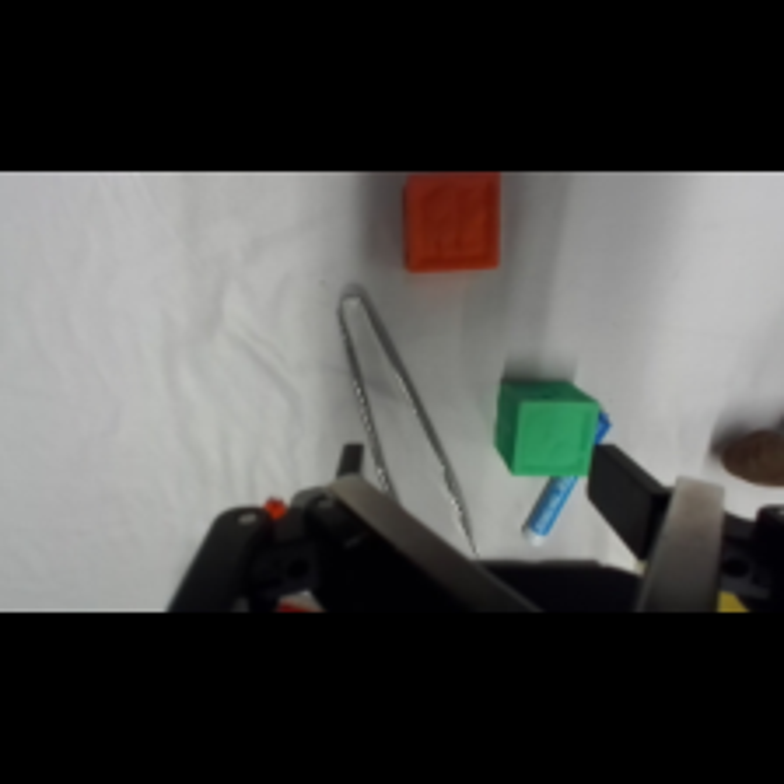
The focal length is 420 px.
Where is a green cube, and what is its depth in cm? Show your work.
Position in the image: (544, 428)
Endpoints: (498, 428), (596, 428)
Span in pixels = 596 − 498 = 98 px
True span ≈ 6.6 cm
Distance from the camera = focal length × true span ÷ span in pixels = 420 × 6.6 ÷ 98 = 28.3 cm
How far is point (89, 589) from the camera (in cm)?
38.0
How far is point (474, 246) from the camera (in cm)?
25.9
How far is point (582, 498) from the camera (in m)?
0.36
